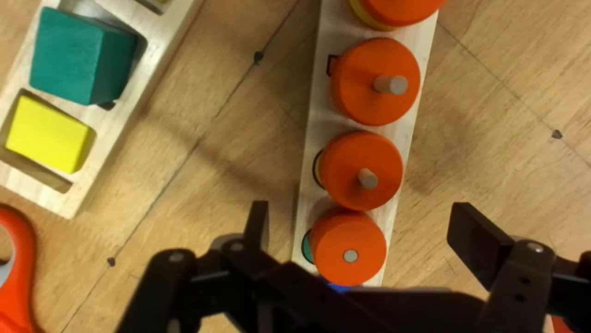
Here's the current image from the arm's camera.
- Which side of the green block at column 85, row 49, left or right as the camera sees it, would you poke so that it slides farther from the orange token at column 376, row 73?
A: right
B: left
- A
- To nest the orange token at column 376, row 73 onto the green block at column 85, row 49, which horizontal direction must the orange token at column 376, row 73 move as the camera sees it: right or left?
A: right
B: left
- B
